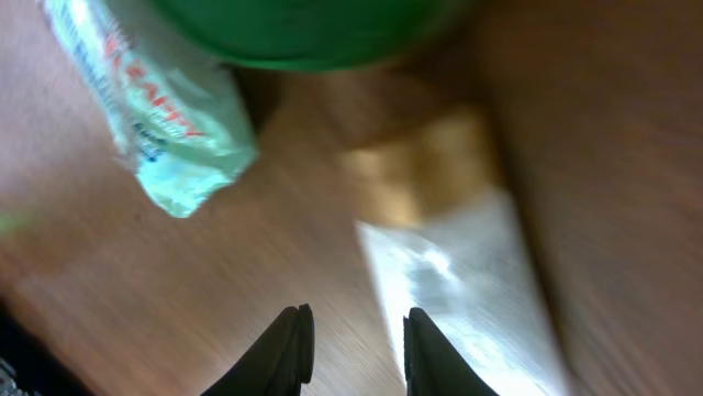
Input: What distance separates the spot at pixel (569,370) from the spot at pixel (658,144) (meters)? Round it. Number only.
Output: 0.10
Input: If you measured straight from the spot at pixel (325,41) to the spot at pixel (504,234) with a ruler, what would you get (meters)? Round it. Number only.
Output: 0.11
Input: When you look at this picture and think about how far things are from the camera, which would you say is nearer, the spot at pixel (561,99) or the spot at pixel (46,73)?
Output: spot at pixel (561,99)
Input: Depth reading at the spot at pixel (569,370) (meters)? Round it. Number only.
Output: 0.16
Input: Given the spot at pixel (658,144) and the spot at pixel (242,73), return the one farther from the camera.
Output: spot at pixel (242,73)
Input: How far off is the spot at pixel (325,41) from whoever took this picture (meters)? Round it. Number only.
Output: 0.14
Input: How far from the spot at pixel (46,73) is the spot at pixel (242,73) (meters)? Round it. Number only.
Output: 0.12
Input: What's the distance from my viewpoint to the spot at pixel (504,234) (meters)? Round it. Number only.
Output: 0.15
